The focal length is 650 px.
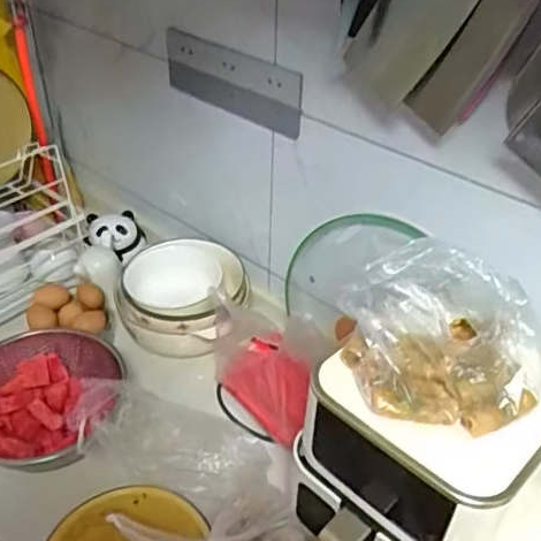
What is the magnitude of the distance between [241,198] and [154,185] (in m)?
0.215

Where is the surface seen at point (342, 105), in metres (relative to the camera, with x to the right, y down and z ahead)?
(0.093, -0.213, 0.849)

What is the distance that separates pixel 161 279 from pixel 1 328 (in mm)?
281

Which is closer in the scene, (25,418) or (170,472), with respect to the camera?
(170,472)

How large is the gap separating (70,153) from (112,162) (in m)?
0.083

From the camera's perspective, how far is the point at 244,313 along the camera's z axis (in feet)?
3.337

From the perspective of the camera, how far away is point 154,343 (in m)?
1.035

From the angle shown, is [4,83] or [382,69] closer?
[382,69]

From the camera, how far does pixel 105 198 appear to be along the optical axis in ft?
4.390

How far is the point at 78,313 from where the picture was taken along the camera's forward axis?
1036 millimetres

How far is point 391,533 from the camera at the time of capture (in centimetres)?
68.0

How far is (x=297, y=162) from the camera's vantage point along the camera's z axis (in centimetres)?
98.4

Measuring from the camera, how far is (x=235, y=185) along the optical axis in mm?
1154

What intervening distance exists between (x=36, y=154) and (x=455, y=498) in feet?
2.621

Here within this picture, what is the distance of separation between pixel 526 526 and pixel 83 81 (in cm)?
97.5

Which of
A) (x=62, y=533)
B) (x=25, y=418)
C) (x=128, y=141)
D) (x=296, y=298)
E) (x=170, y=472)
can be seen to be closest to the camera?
(x=62, y=533)

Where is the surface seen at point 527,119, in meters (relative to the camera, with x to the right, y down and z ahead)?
(0.263, -0.155, 0.674)

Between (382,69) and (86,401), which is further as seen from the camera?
(86,401)

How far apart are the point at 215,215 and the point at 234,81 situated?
0.350 m

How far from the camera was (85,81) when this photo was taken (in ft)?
3.673

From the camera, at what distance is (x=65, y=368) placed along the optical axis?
99.1 cm

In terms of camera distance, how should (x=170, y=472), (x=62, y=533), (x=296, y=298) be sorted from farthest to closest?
(x=296, y=298) → (x=170, y=472) → (x=62, y=533)

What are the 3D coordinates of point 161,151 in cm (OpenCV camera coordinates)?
(-20.0, -21.9, 120.5)
